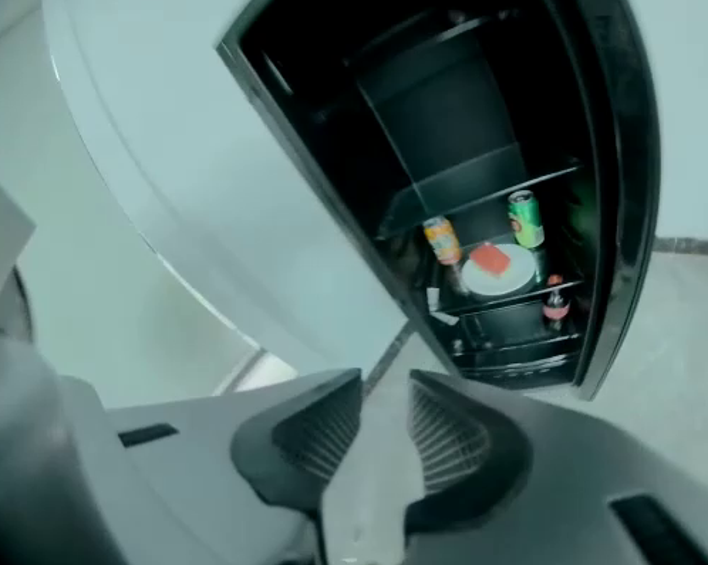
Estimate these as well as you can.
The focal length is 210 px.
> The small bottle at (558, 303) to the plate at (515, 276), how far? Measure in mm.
My estimate is 122 millimetres.
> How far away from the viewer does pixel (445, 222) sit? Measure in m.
The depth is 0.441 metres.
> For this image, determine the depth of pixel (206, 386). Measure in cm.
I'd estimate 70.7 centimetres.
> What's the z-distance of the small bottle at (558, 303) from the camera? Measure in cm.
Roughly 32.2 centimetres.
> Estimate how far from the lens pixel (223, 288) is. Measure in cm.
I'd estimate 58.2 centimetres.
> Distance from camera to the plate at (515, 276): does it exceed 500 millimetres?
no
